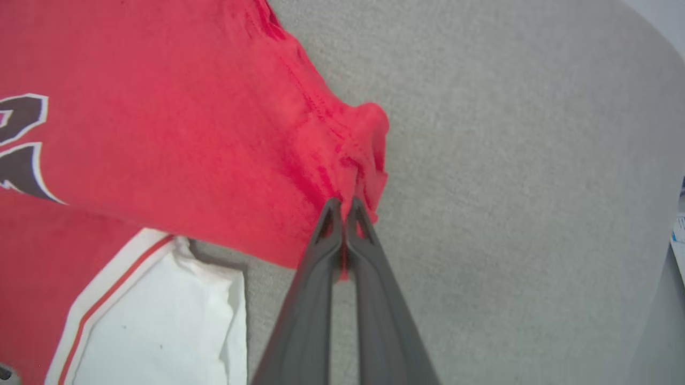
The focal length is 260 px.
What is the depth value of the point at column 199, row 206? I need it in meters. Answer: 0.160
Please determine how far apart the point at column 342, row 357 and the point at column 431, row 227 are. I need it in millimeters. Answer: 109
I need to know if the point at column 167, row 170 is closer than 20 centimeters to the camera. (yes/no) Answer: Yes.
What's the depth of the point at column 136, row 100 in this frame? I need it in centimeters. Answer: 16.0
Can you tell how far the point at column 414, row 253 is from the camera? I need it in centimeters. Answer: 18.4
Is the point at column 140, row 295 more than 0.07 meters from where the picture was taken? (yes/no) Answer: Yes.
